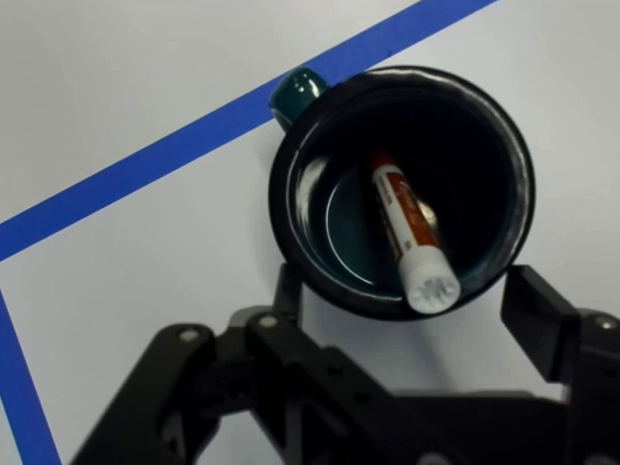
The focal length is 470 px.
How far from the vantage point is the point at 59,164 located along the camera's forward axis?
0.310 m

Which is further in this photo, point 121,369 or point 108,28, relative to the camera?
point 108,28

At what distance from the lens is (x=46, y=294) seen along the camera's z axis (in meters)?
0.298

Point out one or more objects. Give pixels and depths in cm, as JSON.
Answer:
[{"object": "marker", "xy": [405, 214], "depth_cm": 19.4}]

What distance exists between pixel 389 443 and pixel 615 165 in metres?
0.251

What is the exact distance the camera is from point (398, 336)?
264mm

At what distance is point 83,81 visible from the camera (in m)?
0.316

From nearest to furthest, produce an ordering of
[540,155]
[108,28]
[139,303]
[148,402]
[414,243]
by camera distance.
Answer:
[148,402], [414,243], [540,155], [139,303], [108,28]

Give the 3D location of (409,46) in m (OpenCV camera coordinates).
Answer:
(0.060, -0.112, 0.284)

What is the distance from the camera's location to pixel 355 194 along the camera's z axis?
261 millimetres

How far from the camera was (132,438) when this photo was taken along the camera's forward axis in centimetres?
8.3

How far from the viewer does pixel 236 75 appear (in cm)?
29.9

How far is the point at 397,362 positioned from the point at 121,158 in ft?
0.692

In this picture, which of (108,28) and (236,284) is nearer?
(236,284)

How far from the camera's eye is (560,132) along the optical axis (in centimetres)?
26.5

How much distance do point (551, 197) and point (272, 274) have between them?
0.163 m

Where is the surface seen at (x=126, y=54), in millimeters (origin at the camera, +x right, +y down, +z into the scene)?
(-120, -117, 313)
